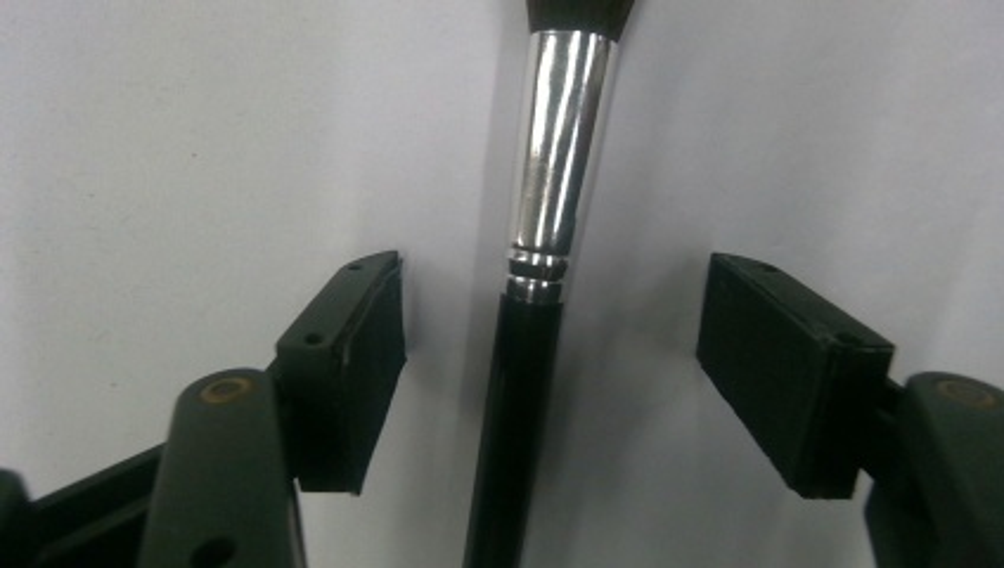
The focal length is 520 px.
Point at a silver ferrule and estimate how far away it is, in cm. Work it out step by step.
Pixel: (569, 67)
Endpoints: (518, 162), (591, 171)
Apparent size = √((591 - 518)² + (171 - 162)²) = 74 px
Physical size ≈ 1.3 cm
Distance from the camera = focal length × physical size / apparent size = 520 × 1.3 / 74 = 9.1 cm
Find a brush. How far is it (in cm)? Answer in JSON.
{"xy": [576, 29], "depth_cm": 8.6}
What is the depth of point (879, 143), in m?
0.098
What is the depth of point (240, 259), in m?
0.106
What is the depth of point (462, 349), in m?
0.108
